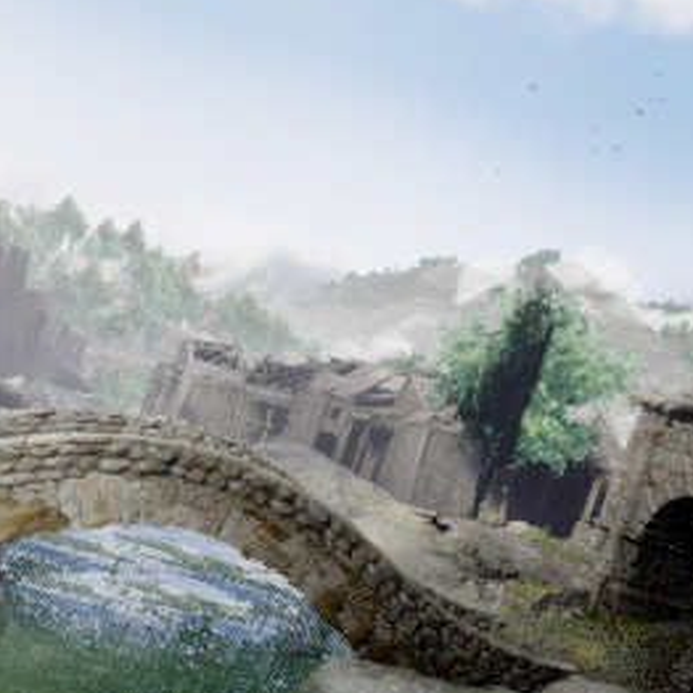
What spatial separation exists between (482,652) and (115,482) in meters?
9.24

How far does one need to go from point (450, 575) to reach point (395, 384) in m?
36.6

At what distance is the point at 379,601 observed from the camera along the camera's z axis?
59.0 ft

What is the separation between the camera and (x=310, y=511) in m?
17.4

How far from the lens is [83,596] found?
21585 mm

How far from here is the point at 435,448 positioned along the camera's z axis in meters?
50.4

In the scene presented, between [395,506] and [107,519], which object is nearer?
[107,519]

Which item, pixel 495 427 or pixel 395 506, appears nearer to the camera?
pixel 395 506

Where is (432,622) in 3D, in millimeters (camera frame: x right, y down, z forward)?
(1957, 6305, 18418)

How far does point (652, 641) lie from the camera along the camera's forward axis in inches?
904

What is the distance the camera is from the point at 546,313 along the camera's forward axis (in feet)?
143

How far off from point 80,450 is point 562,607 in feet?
52.9

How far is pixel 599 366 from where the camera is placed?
4211cm

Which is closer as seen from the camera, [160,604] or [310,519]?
[310,519]

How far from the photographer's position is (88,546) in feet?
88.4

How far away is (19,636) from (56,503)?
3970 millimetres

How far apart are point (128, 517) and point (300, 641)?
6467 mm

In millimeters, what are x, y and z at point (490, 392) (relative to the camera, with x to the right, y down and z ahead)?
(7831, 2756, 45307)

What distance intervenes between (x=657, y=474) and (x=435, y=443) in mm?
25418

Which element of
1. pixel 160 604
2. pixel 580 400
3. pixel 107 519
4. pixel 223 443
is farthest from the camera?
pixel 580 400

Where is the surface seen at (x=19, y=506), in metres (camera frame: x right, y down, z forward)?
(-5.98, 3.03, 15.52)

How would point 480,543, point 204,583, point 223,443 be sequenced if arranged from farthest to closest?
point 480,543 → point 204,583 → point 223,443

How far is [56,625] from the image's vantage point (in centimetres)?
1886
